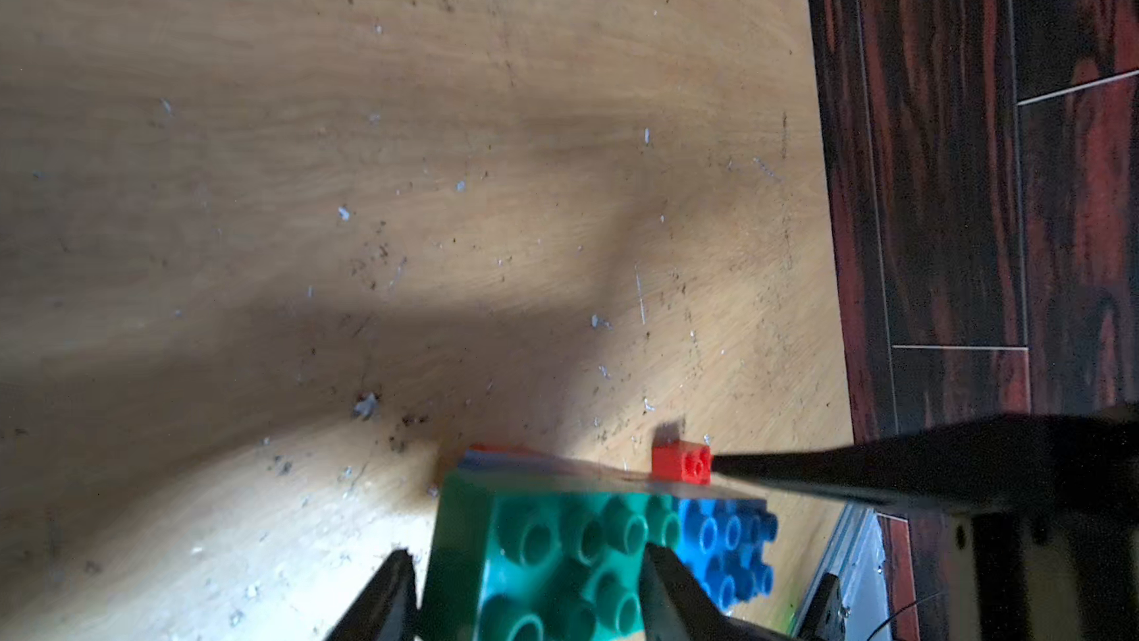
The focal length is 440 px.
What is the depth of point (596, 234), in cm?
22.3
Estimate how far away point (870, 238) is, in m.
0.522
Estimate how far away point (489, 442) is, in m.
0.176
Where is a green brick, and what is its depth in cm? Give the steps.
Pixel: (530, 588)
Edge pixels: (428, 566), (638, 601)
Size in pixels = sqrt((638 - 428)^2 + (601 - 566)^2) = 213 px
Actual size: about 4.2 cm
Depth = focal length * actual size / size in pixels = 440 * 4.2 / 213 = 8.7 cm
